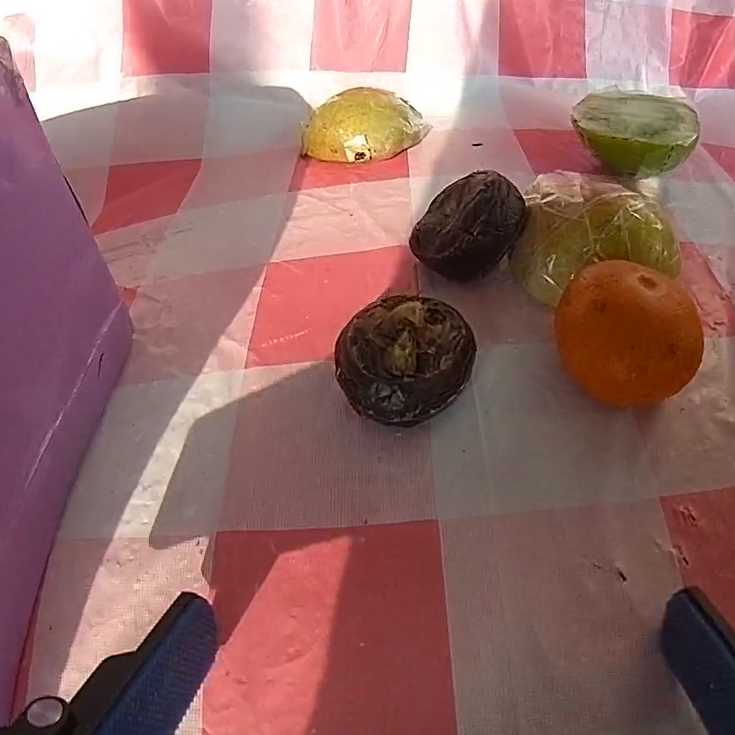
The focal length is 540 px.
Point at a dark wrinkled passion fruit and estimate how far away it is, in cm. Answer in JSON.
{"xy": [406, 353], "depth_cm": 13.1}
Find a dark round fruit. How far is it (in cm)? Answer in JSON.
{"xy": [469, 227], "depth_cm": 15.8}
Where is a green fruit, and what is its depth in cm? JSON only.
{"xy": [635, 132], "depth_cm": 19.4}
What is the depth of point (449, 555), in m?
0.124
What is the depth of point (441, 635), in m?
0.114
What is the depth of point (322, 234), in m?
0.200
